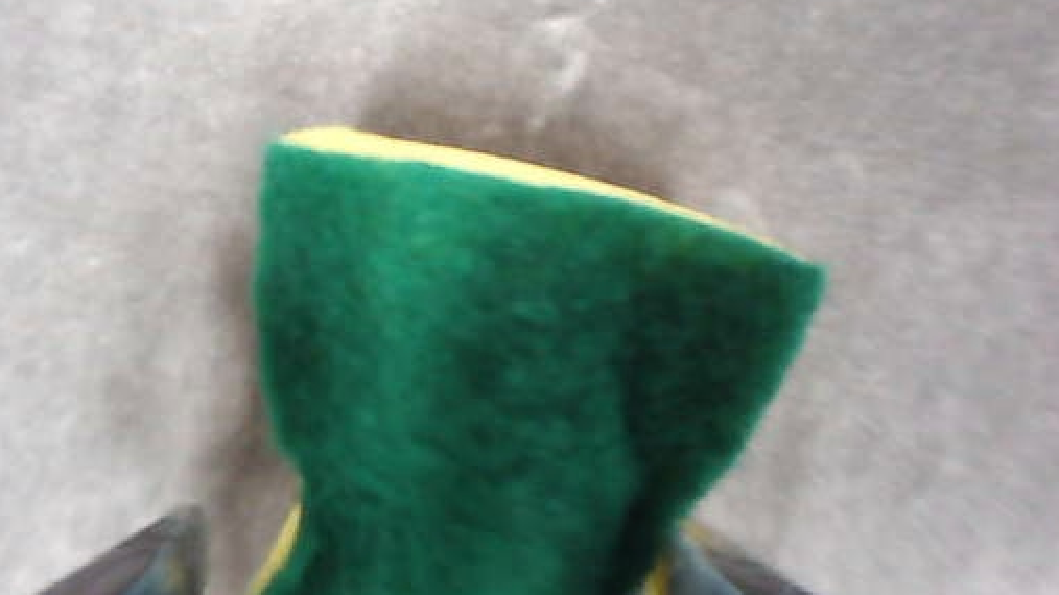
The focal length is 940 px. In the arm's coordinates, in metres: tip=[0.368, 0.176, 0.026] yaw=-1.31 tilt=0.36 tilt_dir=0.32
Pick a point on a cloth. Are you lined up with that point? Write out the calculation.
Cloth: at (475, 539)
Spot straight below the gripper: (427, 527)
Offset right in the image ≈ 0.006 m
Offset up in the image ≈ 0.004 m
Image right, in the arm's axes = (cos(yaw), sin(yaw)) = (cos(-1.31), sin(-1.31)) = (0.258, -0.966)
Image up, in the arm's axes = (-sin(yaw), cos(yaw)) = (0.966, 0.258)
Move = offset right × image right + offset up × image up = 0.006 × (0.258, -0.966) + 0.004 × (0.966, 0.258) = (0.005, -0.005) m
Target = tip + move = (0.368, 0.176) + (0.005, -0.005) = (0.373, 0.171) m
Distance to move = √(0.005² + (-0.005)²) = 0.007 m
Lined up (within 0.02 m)? 0.007 < 0.02, so yes
